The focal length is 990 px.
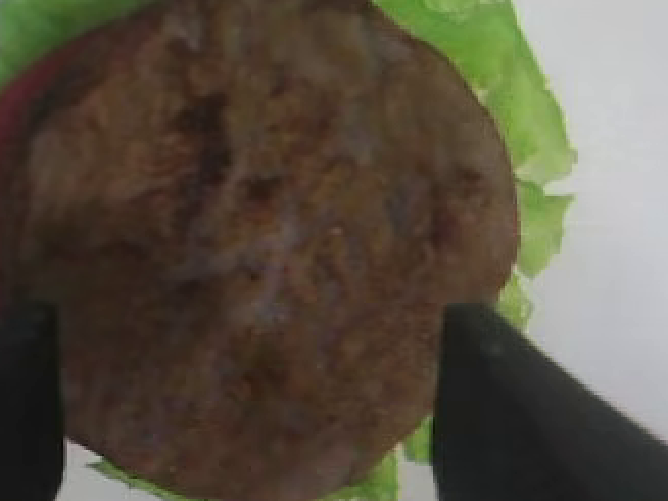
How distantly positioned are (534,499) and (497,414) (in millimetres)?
11

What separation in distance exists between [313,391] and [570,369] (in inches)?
3.08

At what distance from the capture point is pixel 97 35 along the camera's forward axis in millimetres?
167

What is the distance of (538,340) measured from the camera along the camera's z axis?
0.745 feet

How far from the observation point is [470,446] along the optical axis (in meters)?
0.110

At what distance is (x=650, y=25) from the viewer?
8.70 inches

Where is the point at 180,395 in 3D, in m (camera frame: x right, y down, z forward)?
(-0.026, 0.024, 0.170)

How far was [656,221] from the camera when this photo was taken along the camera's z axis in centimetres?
22.8

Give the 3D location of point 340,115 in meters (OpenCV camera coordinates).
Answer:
(0.001, -0.023, 0.167)

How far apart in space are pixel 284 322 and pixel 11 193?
0.167 feet

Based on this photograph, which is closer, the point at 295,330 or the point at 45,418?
the point at 45,418

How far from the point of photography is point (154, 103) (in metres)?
0.160

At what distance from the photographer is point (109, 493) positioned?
21.2 cm

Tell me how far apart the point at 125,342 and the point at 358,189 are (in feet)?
0.154

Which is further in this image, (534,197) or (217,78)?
(534,197)

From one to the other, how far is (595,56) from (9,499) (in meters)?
0.164

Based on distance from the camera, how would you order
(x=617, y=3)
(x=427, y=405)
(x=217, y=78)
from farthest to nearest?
1. (x=617, y=3)
2. (x=427, y=405)
3. (x=217, y=78)

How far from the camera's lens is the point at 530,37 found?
216 millimetres

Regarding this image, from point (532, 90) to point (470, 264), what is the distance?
0.119 feet

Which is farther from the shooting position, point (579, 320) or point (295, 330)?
point (579, 320)

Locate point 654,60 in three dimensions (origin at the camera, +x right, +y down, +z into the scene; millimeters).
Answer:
(70, -42, 222)

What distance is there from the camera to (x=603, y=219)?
22.6cm

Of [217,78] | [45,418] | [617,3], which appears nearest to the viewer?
[45,418]
